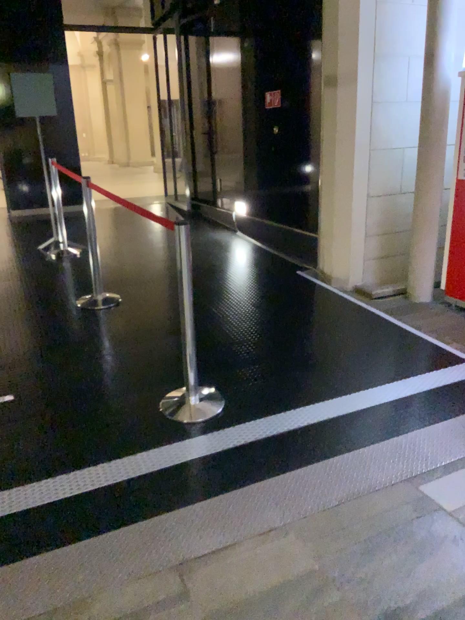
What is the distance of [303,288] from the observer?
14.9ft

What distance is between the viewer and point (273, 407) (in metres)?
2.81

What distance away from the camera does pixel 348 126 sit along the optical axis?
439 cm

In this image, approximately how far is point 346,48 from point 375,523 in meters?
3.71

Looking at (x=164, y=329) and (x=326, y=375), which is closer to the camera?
(x=326, y=375)

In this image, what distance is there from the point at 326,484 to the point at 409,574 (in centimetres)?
51

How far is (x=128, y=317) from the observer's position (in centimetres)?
387

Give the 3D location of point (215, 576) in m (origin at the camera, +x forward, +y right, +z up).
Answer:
(1.79, -0.06, -0.94)

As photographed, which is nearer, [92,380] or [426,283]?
[92,380]

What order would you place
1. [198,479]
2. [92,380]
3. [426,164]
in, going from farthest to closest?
[426,164], [92,380], [198,479]

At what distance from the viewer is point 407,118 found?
4613mm

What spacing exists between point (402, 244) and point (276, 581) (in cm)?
378

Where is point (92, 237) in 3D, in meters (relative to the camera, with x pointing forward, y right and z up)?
(4.07, -1.10, 0.52)

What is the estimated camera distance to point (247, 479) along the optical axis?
2262 millimetres

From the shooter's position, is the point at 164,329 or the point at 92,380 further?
the point at 164,329

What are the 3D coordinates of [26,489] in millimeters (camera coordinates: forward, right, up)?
(2186, -865, -785)

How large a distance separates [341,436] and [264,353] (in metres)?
0.97

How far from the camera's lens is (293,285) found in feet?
15.1

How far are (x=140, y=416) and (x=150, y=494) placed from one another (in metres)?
0.60

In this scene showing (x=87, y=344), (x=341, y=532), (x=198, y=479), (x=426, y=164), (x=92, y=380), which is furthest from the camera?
(x=426, y=164)

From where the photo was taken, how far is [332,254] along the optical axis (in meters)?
4.80

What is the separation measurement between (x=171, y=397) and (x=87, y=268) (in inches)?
65.3

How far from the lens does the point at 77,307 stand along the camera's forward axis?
398 cm
